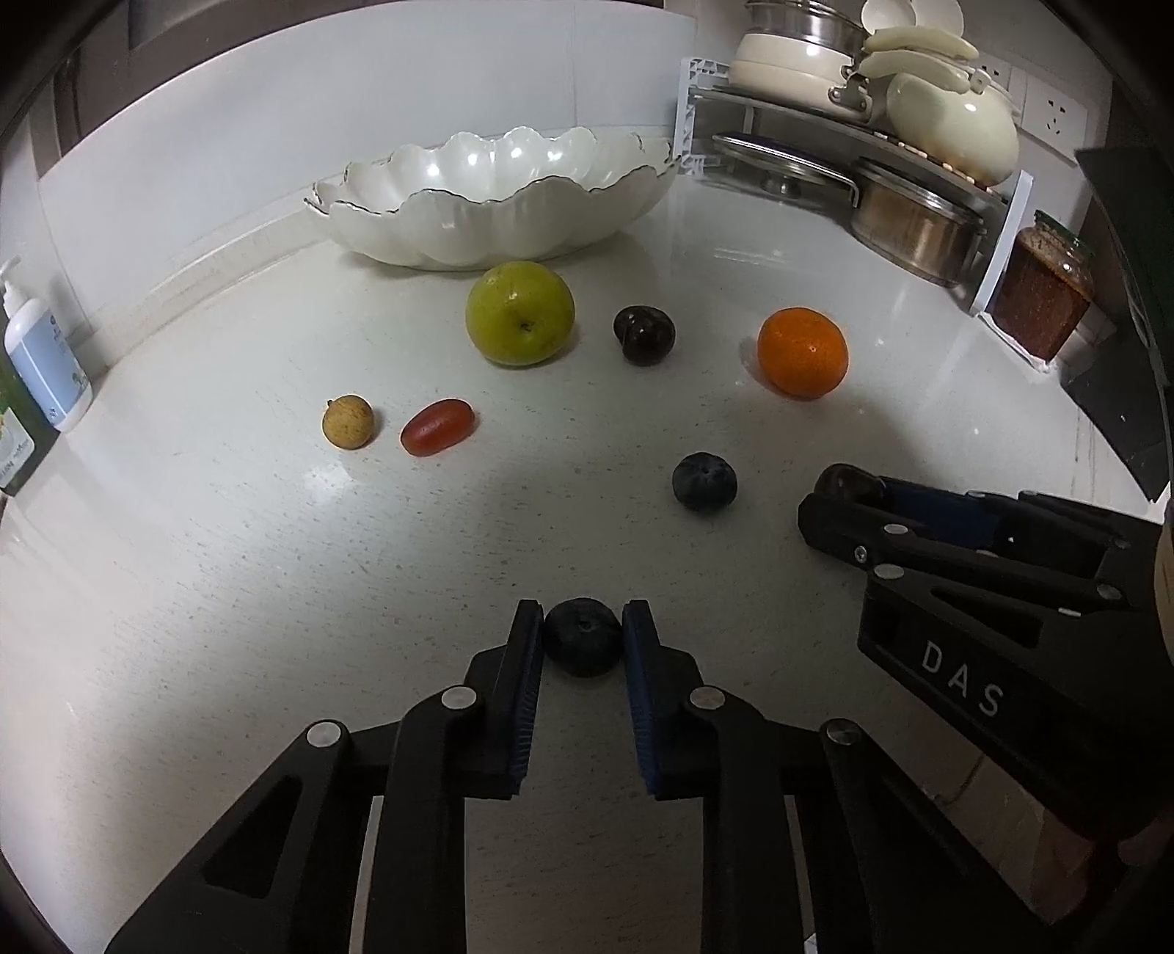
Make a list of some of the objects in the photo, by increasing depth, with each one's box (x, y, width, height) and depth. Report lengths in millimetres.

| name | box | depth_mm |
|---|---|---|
| small brown longan | [322, 395, 53, 55] | 160 |
| orange citrus fruit | [756, 307, 93, 92] | 172 |
| green apple | [466, 261, 109, 105] | 173 |
| white scalloped bowl | [305, 127, 371, 144] | 190 |

